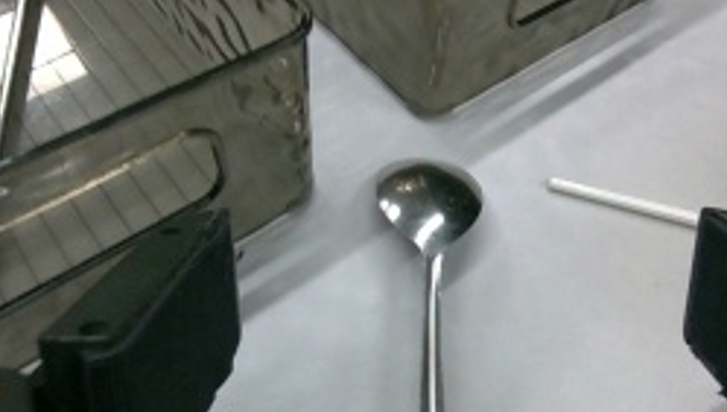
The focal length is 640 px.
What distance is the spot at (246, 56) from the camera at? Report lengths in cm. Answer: I'd estimate 15.6 cm.
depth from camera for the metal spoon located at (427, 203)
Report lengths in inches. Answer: It's 8.6 in away.
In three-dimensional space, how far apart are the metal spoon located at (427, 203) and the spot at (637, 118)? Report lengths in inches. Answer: I get 4.0 in.
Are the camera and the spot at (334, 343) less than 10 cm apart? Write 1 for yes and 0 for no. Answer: 0
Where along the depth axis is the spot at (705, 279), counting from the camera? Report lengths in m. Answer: Looks like 0.090 m.
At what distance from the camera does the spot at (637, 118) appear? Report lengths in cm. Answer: The spot at (637, 118) sits about 25.0 cm away.
